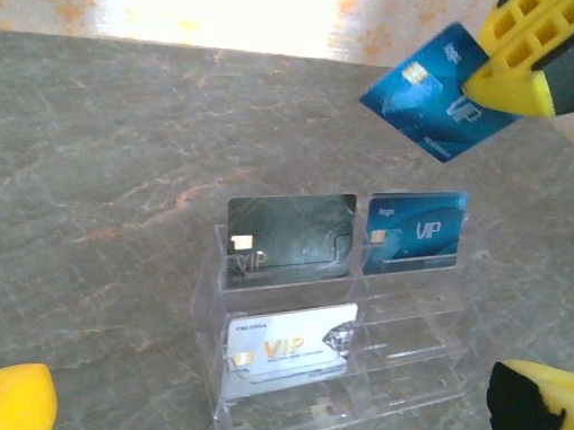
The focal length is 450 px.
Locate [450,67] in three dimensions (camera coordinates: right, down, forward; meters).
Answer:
(0.075, -0.068, 0.208)

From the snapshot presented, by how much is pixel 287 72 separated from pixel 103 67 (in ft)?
0.794

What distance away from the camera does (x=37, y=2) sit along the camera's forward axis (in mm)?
495

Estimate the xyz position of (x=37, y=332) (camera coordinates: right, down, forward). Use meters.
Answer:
(-0.163, 0.077, 0.279)

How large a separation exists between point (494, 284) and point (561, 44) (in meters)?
0.314

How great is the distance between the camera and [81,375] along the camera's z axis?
0.270 m

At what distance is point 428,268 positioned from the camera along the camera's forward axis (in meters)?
0.332

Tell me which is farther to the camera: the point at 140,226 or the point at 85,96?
the point at 85,96

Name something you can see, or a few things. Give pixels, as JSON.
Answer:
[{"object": "clear stand", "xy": [403, 373]}]

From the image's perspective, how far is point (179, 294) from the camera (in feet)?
1.085

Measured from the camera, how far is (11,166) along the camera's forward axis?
0.363 metres

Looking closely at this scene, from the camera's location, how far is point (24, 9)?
0.495 meters

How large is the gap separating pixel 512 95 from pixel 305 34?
49.1 centimetres

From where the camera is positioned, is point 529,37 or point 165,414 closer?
point 529,37

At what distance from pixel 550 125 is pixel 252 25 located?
519 mm

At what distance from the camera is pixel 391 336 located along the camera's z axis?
1.172ft

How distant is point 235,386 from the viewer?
264mm
